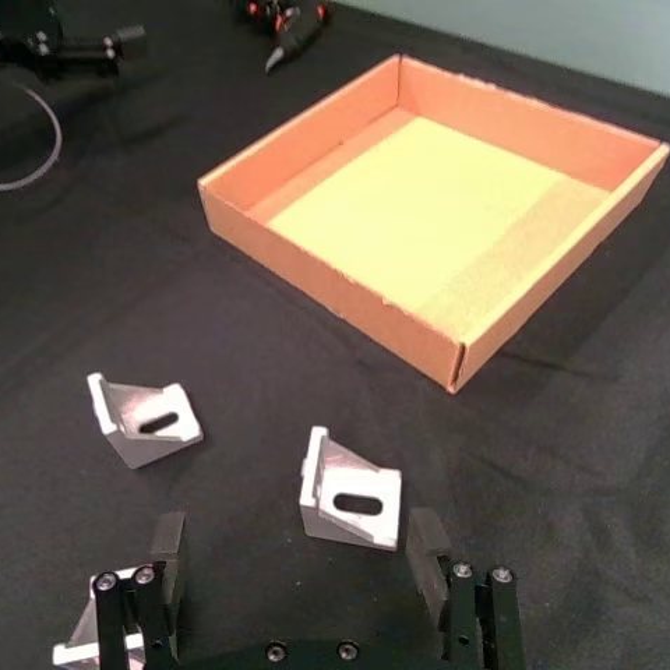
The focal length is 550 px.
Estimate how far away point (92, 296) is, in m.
0.355
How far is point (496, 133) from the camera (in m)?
0.392
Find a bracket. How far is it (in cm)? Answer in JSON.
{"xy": [337, 475], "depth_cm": 24.9}
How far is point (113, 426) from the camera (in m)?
0.245
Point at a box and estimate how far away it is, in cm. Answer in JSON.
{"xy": [430, 201], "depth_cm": 36.9}
